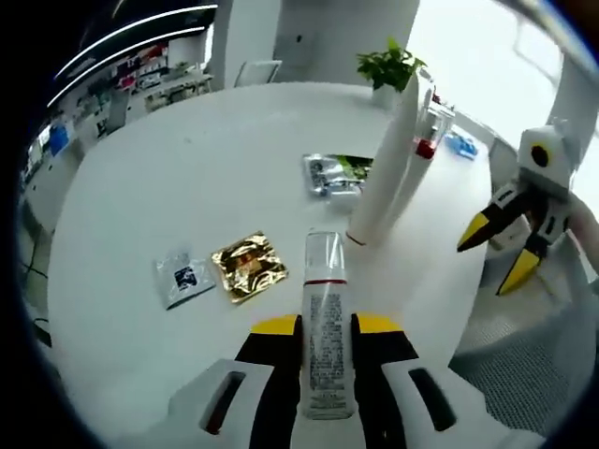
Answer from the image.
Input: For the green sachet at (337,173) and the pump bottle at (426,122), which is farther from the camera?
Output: green sachet
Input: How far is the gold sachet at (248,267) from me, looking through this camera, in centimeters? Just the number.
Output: 18.6
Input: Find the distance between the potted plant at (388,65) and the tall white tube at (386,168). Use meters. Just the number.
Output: 0.908
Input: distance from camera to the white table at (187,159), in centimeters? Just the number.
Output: 29.1
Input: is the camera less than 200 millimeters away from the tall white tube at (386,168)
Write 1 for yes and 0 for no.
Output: 1
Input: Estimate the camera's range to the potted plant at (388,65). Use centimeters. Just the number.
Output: 62.6
